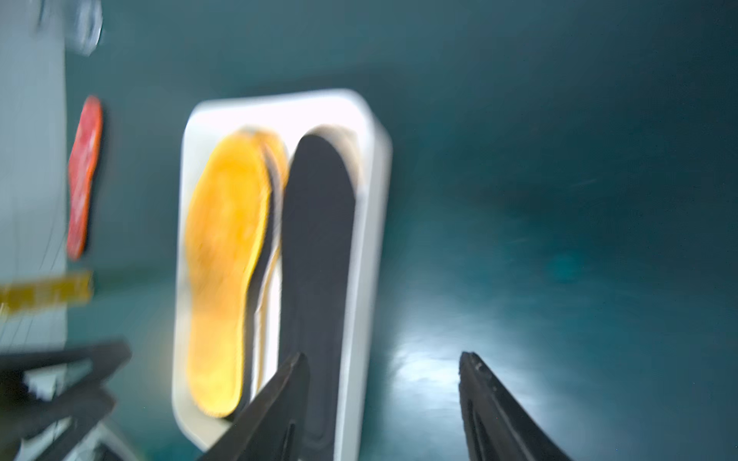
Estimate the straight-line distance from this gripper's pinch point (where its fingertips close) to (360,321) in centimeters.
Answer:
9.1

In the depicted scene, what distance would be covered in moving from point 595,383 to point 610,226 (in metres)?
0.08

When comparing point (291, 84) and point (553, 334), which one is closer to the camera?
point (553, 334)

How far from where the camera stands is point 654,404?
128 mm

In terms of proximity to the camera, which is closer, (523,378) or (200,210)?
(523,378)

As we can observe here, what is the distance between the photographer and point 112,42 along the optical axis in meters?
0.38

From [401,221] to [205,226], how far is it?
17.9 cm

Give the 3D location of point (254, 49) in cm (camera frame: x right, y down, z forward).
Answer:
(-11.5, -16.0, 25.0)

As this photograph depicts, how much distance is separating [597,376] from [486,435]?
103mm

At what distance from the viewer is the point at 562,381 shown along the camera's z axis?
144 mm

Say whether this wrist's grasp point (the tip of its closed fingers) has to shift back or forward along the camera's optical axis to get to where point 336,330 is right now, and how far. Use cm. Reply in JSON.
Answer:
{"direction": "forward", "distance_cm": 8.9}

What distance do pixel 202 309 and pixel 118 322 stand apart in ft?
0.89

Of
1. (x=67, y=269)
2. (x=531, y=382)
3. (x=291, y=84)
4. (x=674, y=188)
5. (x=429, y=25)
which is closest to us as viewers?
(x=674, y=188)

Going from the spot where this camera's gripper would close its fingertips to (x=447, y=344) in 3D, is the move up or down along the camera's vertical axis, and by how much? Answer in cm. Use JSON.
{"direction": "down", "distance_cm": 2.2}

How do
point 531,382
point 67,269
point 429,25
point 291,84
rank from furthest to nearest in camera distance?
1. point 67,269
2. point 291,84
3. point 429,25
4. point 531,382

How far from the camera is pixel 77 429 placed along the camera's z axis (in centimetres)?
14.3

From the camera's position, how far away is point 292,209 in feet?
0.66

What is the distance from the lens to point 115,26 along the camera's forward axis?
0.38 metres

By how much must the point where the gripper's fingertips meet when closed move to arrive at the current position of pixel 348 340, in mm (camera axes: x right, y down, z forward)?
(-18, 23, 85)

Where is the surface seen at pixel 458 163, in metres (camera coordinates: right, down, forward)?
(0.055, -0.038, 0.167)

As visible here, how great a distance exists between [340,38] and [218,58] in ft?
0.51

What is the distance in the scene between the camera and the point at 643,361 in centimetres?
13.0

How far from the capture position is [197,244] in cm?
23.8

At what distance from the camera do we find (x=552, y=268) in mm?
146

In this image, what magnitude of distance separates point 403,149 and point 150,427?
0.46m

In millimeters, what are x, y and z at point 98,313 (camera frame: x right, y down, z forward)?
(-440, 129, 412)

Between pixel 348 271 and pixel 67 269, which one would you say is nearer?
pixel 348 271
